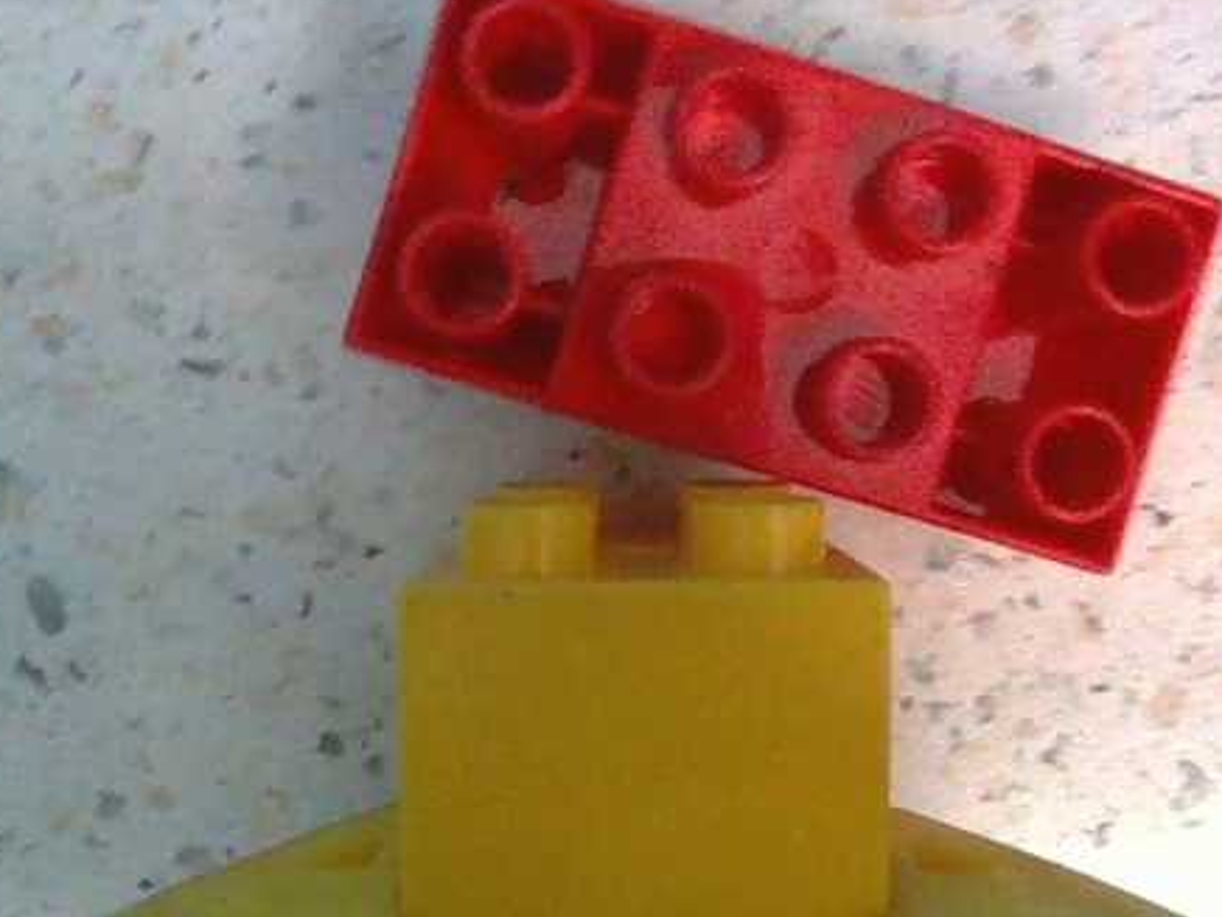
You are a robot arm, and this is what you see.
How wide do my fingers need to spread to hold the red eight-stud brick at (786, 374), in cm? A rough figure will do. 3
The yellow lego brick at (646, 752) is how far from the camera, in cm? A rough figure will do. 7
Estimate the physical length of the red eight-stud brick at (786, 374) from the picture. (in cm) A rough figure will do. 6
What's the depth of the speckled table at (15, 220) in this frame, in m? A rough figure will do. 0.10
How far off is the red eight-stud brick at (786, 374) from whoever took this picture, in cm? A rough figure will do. 8
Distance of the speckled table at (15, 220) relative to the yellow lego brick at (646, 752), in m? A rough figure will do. 0.08
